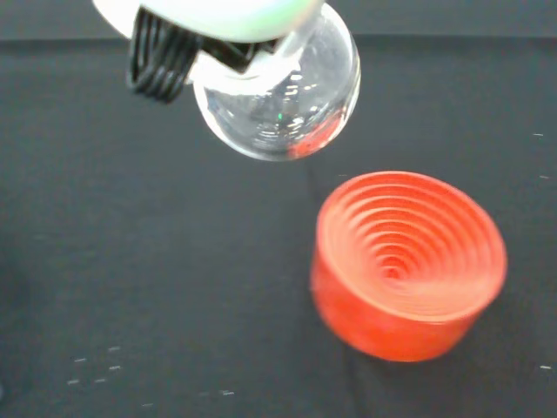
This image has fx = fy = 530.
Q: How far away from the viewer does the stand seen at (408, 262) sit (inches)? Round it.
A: 12 inches from the camera.
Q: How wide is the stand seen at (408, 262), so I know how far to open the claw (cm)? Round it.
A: It measures about 10 centimeters.
